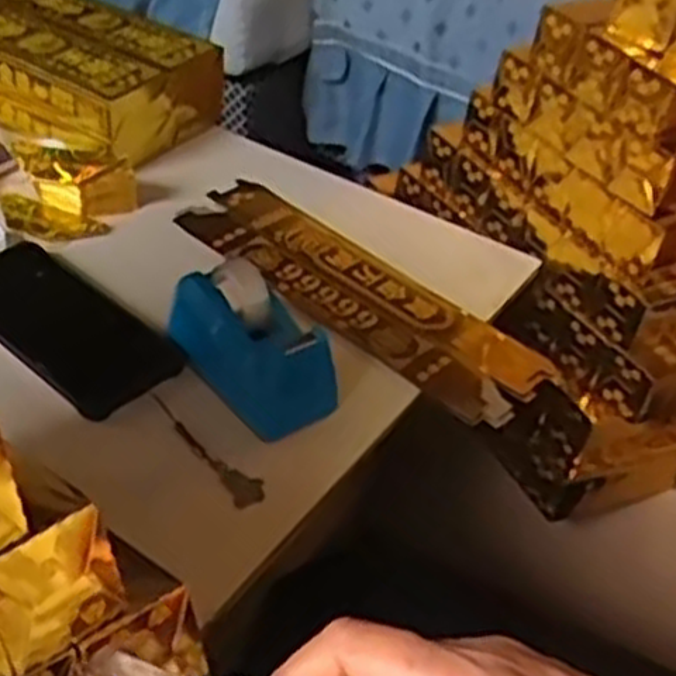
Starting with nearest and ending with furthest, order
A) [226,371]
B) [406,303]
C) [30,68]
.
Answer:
[226,371] → [406,303] → [30,68]

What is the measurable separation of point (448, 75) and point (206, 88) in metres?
0.672

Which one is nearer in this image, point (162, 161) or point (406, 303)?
point (406, 303)

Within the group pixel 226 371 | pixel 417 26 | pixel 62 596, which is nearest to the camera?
pixel 62 596

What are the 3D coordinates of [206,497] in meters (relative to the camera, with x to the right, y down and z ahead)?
(-0.071, 0.086, 0.530)

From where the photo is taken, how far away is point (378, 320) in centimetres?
66.2

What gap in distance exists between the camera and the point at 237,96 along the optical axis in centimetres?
150.8

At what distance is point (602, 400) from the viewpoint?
28.72 inches

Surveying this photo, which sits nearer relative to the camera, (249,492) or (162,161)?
(249,492)

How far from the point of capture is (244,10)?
1.399 meters

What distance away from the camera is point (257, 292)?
581 mm

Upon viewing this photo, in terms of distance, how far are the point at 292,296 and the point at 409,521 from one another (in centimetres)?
30.2

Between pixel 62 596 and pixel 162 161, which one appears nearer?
pixel 62 596

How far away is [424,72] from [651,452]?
836 millimetres

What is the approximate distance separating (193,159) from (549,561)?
451mm

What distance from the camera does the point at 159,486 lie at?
1.729ft

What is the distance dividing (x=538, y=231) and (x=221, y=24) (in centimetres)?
80.9

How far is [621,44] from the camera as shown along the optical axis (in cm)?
67.6

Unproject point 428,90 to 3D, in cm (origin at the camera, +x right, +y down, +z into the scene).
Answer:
(12.9, -35.6, 145.5)

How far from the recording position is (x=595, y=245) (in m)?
0.718

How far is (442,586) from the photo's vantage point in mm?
899

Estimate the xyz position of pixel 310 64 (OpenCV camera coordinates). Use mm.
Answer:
(-44, -433, 1579)

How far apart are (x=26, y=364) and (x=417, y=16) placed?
1010mm
